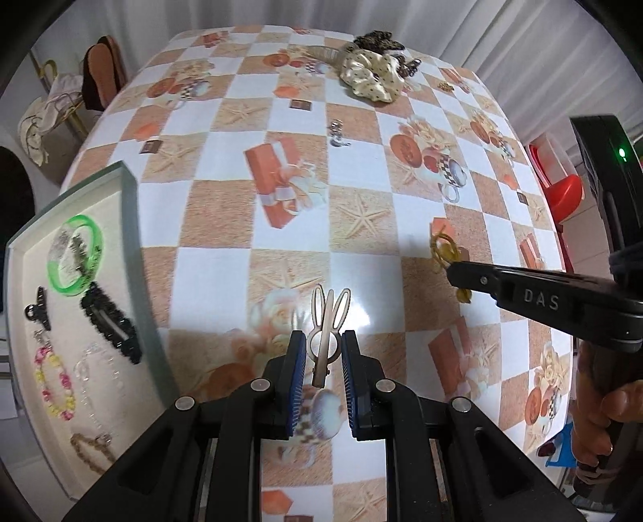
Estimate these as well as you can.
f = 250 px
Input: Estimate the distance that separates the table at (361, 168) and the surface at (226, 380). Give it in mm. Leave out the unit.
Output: 227
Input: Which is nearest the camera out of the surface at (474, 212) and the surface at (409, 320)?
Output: surface at (409, 320)
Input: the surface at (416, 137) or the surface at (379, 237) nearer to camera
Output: surface at (379, 237)
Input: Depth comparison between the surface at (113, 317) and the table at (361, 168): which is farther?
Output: table at (361, 168)
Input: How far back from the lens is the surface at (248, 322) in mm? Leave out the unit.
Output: 178
